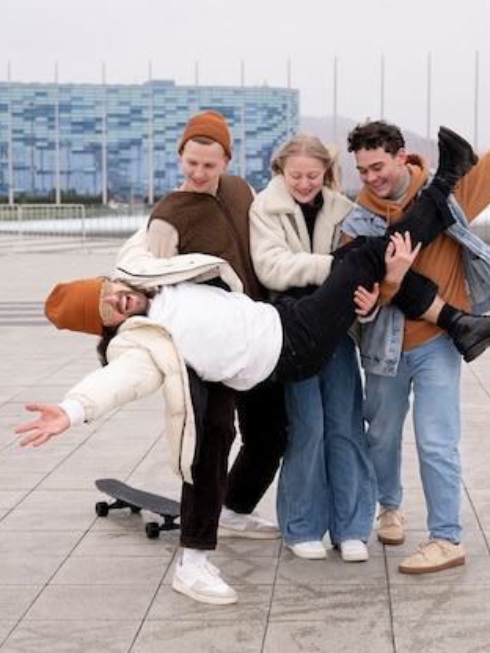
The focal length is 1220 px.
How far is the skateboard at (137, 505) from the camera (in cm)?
498.8
